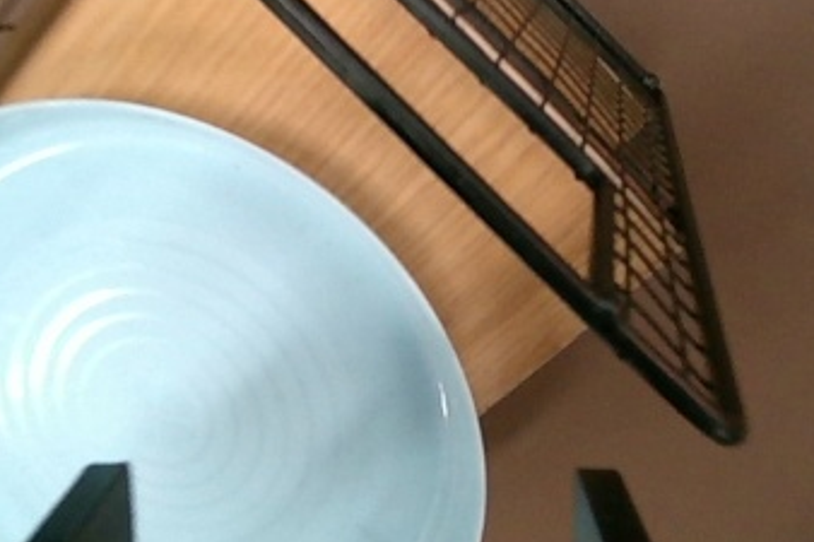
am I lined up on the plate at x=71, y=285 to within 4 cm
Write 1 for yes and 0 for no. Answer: 0
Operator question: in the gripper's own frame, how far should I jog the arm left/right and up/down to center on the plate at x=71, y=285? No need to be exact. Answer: left: 0.08 m and up: 0.02 m
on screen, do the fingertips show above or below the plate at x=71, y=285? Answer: below
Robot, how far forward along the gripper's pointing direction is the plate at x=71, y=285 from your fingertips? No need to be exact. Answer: roughly 0.07 m
